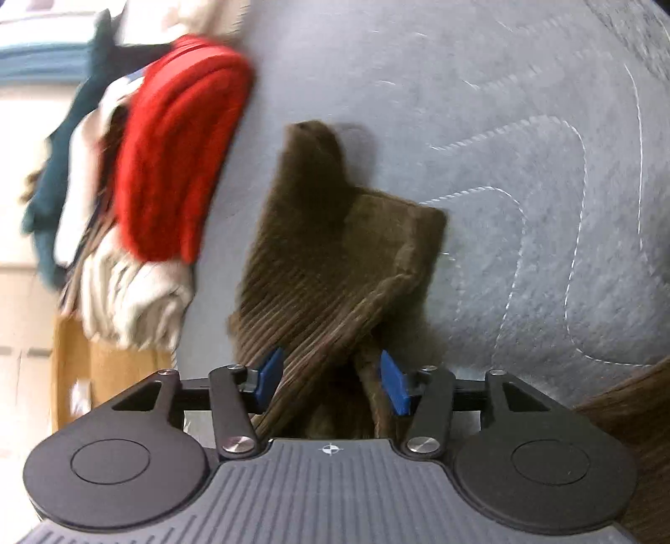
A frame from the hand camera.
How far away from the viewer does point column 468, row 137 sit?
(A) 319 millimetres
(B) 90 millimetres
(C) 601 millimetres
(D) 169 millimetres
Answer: D
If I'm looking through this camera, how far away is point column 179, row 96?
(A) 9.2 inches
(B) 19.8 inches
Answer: B
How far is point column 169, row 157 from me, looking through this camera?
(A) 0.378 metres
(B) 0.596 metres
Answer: B
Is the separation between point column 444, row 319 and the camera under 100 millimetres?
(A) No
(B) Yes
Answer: A
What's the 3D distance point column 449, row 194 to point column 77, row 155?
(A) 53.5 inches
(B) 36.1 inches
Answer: B
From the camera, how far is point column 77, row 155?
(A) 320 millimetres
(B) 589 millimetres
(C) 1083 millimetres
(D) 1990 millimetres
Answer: B
